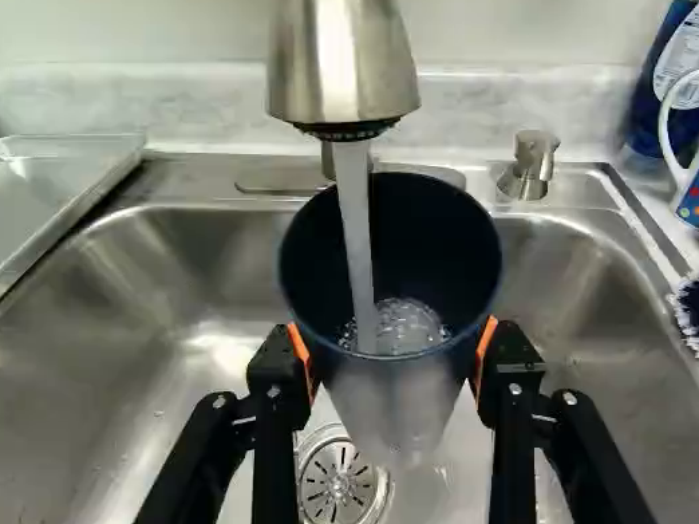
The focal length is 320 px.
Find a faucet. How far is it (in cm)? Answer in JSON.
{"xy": [340, 36], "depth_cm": 9.2}
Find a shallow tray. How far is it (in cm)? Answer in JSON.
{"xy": [44, 205], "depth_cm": 34.1}
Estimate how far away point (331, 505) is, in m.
0.351
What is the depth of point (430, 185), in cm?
13.6
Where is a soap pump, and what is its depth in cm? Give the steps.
Position in the image: (532, 166)
Endpoints: (517, 200), (540, 130)
Apparent size = sqrt((540 - 517)^2 + (200 - 130)^2) = 74 px
True size ≈ 7.3 cm
Distance = focal length * true size / apparent size = 320 * 7.3 / 74 = 31.6 cm
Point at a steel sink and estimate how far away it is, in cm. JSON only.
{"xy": [151, 319], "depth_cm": 40.0}
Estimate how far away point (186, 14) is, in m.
0.351
